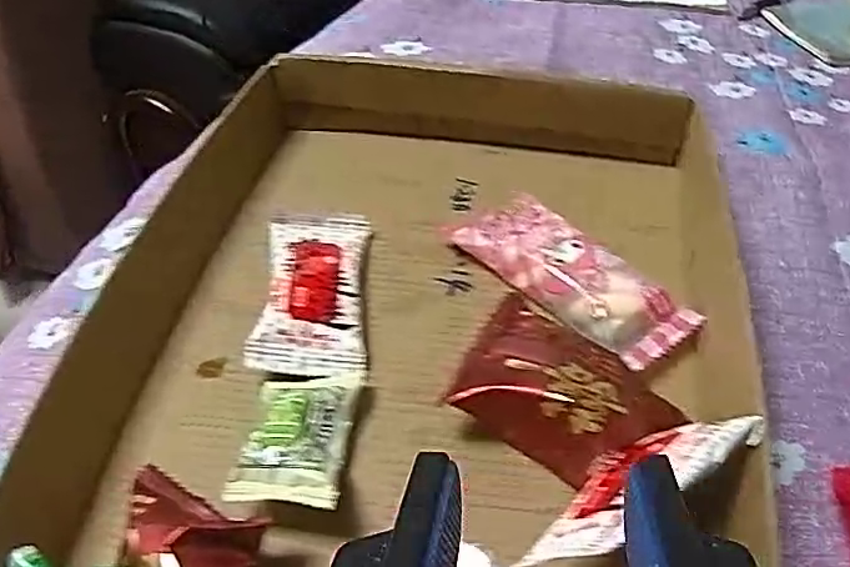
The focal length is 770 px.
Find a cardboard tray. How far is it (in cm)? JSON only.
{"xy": [407, 149], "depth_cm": 35.3}
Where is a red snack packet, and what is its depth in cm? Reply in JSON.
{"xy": [546, 391], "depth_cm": 22.0}
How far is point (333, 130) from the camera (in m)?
0.361
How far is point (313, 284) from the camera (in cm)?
26.1
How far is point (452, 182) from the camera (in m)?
0.335
